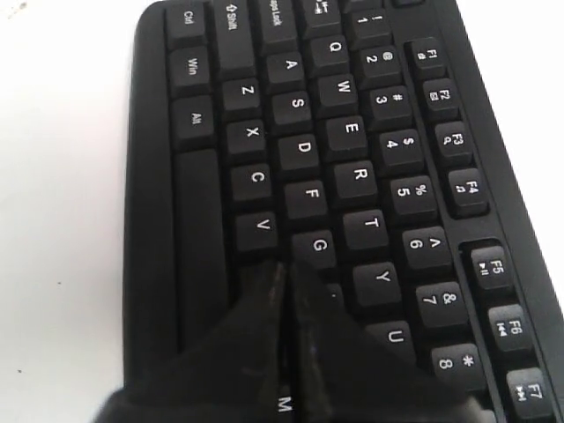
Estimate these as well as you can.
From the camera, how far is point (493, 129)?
Somewhere near 6.5 in.
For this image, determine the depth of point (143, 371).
It's about 5.7 in away.
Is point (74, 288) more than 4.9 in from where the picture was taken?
Yes.
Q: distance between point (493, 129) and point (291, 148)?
Close to 3.0 in.
